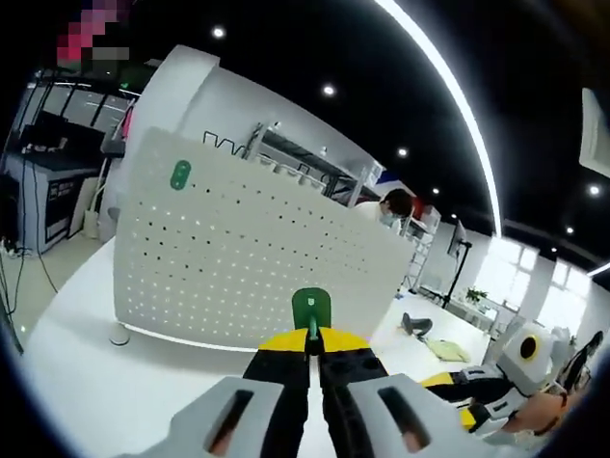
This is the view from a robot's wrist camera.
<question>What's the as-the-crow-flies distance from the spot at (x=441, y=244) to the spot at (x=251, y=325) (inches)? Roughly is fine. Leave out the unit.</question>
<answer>225</answer>
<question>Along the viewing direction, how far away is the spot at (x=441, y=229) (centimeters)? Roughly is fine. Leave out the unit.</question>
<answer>476</answer>
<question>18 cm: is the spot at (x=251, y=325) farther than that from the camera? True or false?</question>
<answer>true</answer>
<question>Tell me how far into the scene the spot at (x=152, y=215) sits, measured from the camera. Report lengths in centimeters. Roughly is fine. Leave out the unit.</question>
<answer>25</answer>
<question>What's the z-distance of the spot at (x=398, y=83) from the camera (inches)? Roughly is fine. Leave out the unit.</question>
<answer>73</answer>
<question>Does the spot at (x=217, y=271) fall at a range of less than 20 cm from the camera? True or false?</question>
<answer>false</answer>
